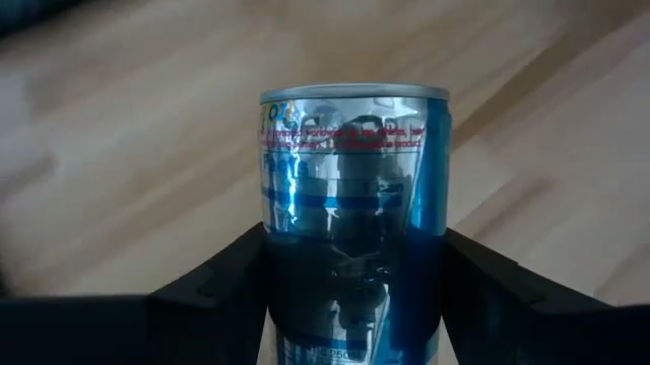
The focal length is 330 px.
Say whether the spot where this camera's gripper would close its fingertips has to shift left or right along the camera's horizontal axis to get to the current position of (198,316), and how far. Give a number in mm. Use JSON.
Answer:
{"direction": "left", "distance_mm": 28}

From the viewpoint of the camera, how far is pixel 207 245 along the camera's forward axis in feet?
0.67

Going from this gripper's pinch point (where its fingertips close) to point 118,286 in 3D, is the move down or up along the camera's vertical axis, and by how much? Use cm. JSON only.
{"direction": "down", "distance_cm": 4.1}

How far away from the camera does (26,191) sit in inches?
7.93

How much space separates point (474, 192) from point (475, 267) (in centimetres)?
16.8

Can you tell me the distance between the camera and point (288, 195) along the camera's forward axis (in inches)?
2.97

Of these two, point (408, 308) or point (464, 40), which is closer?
point (408, 308)

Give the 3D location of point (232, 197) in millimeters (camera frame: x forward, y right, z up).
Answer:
(213, -61, -7)

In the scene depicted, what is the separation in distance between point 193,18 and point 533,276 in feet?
0.88

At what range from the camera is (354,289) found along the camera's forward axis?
73 mm

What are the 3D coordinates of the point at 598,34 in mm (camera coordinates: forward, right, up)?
(278, 232, 129)

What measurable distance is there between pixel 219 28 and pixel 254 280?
9.01 inches

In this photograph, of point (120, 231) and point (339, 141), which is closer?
point (339, 141)

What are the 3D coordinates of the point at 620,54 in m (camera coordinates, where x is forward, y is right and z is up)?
(0.274, 0.246, 0.111)

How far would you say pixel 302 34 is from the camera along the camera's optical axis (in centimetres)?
24.9

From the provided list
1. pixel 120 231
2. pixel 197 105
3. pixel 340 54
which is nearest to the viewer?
pixel 120 231

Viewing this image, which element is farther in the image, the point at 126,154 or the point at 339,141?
the point at 126,154

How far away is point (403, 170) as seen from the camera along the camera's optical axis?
0.234ft

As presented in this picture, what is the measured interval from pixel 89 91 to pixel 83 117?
0.02m

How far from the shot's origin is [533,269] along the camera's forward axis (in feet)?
0.72

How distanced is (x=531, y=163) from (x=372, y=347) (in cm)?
22.3

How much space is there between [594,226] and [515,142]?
8.0 centimetres

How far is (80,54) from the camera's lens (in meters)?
0.23

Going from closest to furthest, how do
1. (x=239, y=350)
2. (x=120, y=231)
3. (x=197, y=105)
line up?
1. (x=239, y=350)
2. (x=120, y=231)
3. (x=197, y=105)

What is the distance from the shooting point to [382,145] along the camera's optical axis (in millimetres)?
70

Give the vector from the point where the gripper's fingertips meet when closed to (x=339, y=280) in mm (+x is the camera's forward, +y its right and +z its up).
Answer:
(-36, -7, -2)

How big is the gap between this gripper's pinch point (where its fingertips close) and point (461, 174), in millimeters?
151
